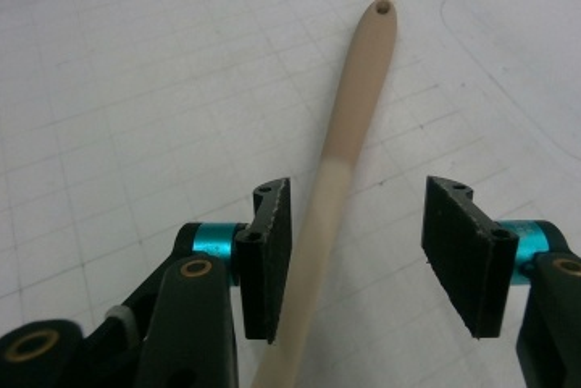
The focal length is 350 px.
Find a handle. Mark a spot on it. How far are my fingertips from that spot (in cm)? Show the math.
Where the fingertips would meet: pixel (350, 220), depth ≈ 11.2 cm
Handle: pixel (347, 122), depth ≈ 16.9 cm
Ahead = object depth - fingertip depth = 16.9 - 11.2 = 5.7 cm
Right of the fingertips ≈ 0.3 cm
Down from the fingertips ≈ -4.3 cm
Straight-line distance = sqrt(ahead^2 + right^2 + down^2) = sqrt(5.7^2 + 0.3^2 + (-4.3)^2) = 7.1 cm
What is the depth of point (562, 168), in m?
0.169
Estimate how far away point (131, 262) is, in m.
0.145
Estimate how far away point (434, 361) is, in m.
0.130
